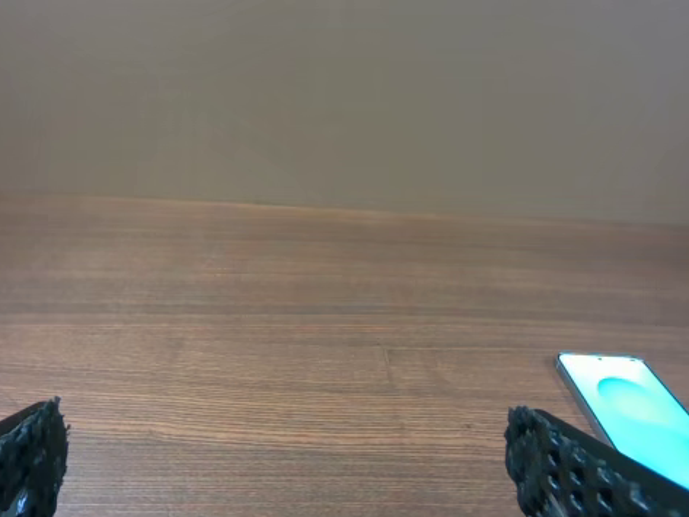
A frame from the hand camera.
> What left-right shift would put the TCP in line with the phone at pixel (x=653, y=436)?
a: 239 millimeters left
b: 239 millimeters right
b
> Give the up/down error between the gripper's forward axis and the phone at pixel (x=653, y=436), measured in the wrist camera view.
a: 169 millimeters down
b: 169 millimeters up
a
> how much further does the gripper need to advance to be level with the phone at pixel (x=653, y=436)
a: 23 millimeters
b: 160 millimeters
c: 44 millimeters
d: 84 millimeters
b
